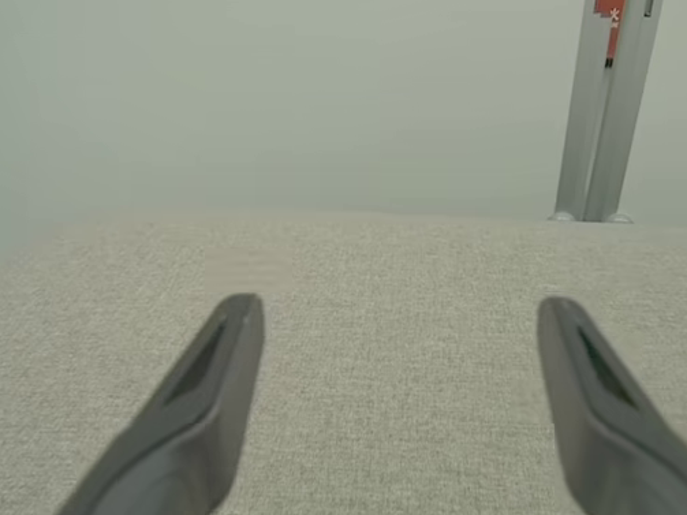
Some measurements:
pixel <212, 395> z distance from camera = 83 mm
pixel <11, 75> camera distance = 775 mm
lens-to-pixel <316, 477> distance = 258 mm
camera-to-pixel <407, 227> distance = 459 mm
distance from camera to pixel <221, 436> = 83 mm
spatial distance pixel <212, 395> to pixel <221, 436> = 5 mm
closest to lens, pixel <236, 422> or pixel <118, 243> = pixel <236, 422>
